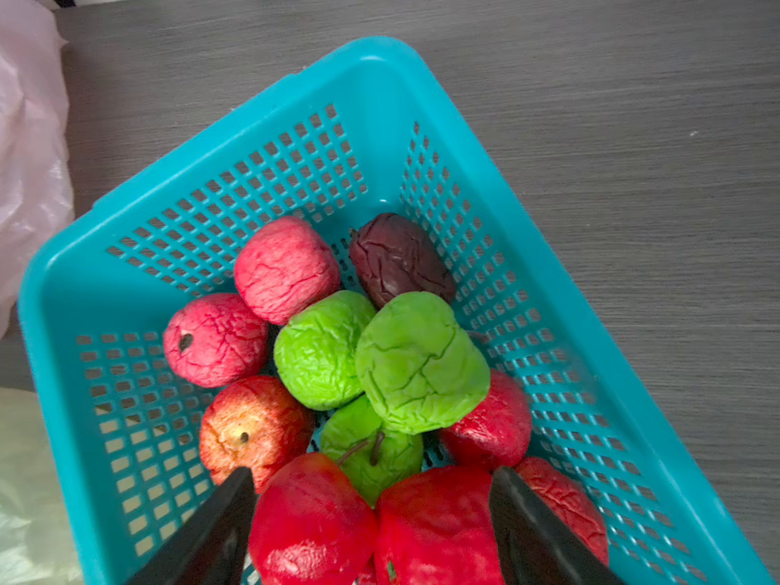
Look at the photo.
the green fruit at pixel [315, 344] lateral side vs the fingertips = left
the green fruit at pixel [315, 344] approach depth from the jaw tips = 0.10 m
